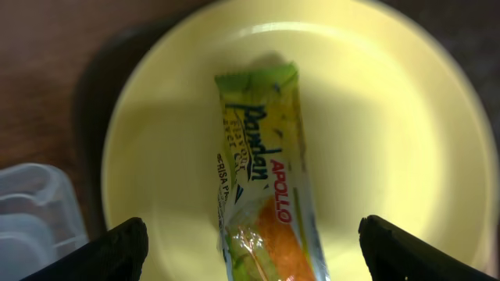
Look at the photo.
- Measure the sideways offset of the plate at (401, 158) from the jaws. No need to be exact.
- Right by 8 cm
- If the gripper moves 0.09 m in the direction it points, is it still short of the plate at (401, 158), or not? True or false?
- False
